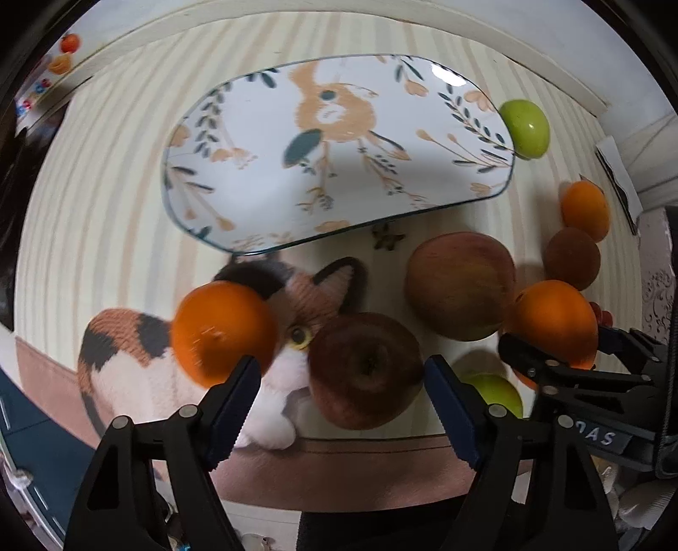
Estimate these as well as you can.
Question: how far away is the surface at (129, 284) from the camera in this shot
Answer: The surface at (129, 284) sits 171 millimetres from the camera.

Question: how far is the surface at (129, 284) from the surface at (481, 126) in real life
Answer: A string stretched from the surface at (481, 126) to the surface at (129, 284) would measure 349 millimetres.

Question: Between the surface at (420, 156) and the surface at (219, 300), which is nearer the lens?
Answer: Of the surface at (219, 300) and the surface at (420, 156), nearest the camera position is the surface at (219, 300).

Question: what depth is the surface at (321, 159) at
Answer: The surface at (321, 159) lies at roughly 177 millimetres from the camera.

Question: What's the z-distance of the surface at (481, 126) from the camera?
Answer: Looking through the camera, the surface at (481, 126) is about 184 millimetres away.

